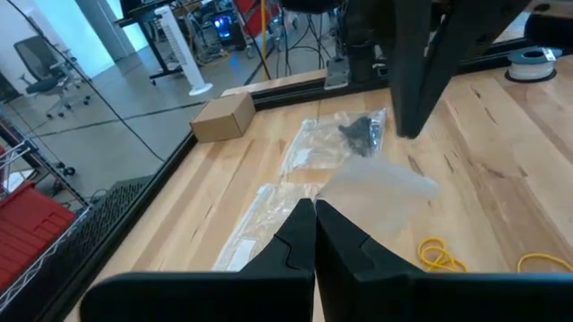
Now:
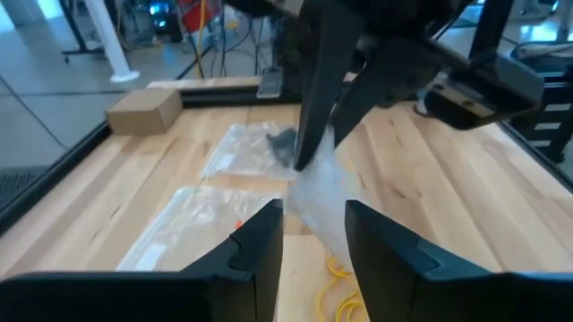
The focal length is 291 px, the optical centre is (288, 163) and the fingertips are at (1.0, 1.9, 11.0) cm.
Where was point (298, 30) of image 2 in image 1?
[365, 5]
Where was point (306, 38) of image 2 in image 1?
[377, 5]
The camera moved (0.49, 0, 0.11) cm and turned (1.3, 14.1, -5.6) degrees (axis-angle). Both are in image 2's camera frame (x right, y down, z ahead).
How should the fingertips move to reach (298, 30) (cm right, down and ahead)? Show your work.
In image 1: (365, 5)
Lens distortion: small
With the camera's turn undone = (365, 5) rotated by (-1.3, -14.1, 5.6) degrees = (305, 24)
Shift in x = 305 - 298 = 7 px, too small to triangulate
Depth ~ 15.5 cm
Right of the camera = (x - centre x) * depth / focal length = (298 - 288) * 15.5 / 291 = 0.5 cm
Down from the camera = (y - centre y) * depth / focal length = (30 - 163) * 15.5 / 291 = -7.1 cm
Offset = (right, down, depth) - fingertips = (0.5, -7.1, 15.5) - (1.0, 1.9, 11.0) = (-0.5, -9.0, 4.5) cm
Between the fingers? no
